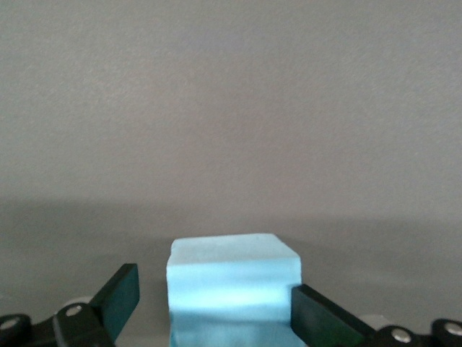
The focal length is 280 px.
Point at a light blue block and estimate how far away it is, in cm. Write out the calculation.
Location: (229, 283)
Endpoints: (168, 295), (290, 289)
Span in the image = √((290 - 168)² + (295 - 289)²) = 122 px
Actual span ≈ 5.7 cm
Distance from the camera = focal length · actual span / span in the image = 280 · 5.7 / 122 = 13.1 cm
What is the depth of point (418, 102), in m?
0.175
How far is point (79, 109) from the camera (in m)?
0.179
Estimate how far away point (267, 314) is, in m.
0.131
